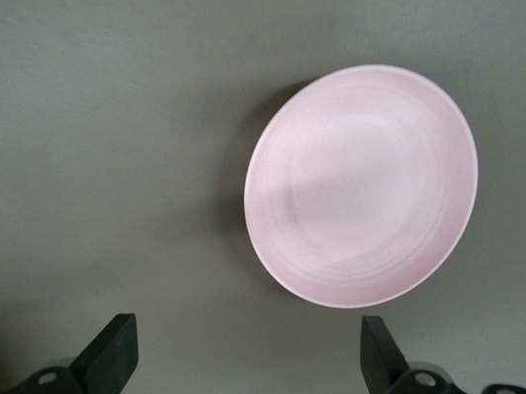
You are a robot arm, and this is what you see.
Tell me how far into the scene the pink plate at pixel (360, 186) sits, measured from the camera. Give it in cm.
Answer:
Maybe 32.9 centimeters.
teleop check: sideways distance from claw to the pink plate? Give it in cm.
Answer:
Approximately 8.6 centimeters right.
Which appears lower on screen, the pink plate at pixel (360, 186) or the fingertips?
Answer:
In the 2D image, the fingertips appear lower than the pink plate at pixel (360, 186).
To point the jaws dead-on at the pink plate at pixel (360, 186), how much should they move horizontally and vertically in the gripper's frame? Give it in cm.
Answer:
It's 8.6 centimeters right and 5.5 centimeters up.
